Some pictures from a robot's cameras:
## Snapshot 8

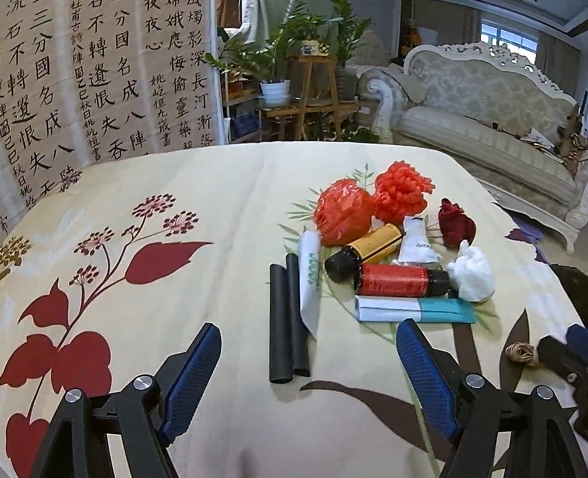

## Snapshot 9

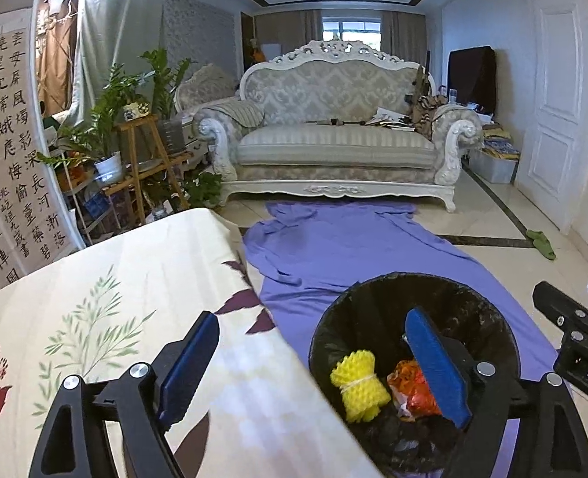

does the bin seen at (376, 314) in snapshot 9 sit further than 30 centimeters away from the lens Yes.
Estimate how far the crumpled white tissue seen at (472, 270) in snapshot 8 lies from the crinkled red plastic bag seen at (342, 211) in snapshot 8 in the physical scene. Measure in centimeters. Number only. 11.3
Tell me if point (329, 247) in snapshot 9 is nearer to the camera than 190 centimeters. Yes.
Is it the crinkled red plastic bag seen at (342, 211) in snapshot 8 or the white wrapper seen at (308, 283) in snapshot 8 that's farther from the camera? crinkled red plastic bag
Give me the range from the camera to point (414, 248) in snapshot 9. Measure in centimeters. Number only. 130.8
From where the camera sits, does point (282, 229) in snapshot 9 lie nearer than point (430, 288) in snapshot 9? No.
